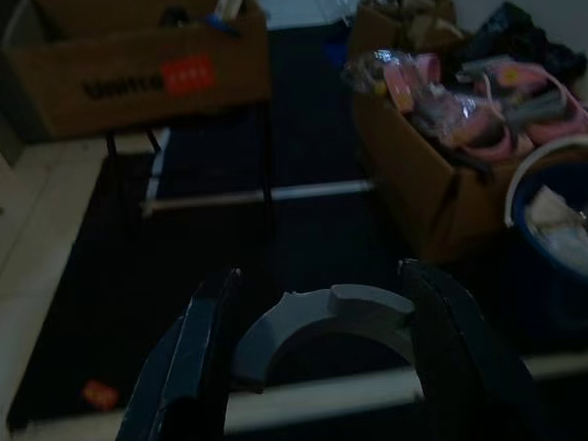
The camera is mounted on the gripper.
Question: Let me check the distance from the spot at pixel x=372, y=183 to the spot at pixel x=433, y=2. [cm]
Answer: 68.4 centimetres.

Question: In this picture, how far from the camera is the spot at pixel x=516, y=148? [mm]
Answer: 851 millimetres.

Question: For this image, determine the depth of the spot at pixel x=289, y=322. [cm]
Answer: 9.4 centimetres.

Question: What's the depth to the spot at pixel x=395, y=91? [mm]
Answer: 954 millimetres.

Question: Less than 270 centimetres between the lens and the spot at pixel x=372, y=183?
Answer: Yes.

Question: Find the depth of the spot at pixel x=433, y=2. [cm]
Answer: 142.2 centimetres.

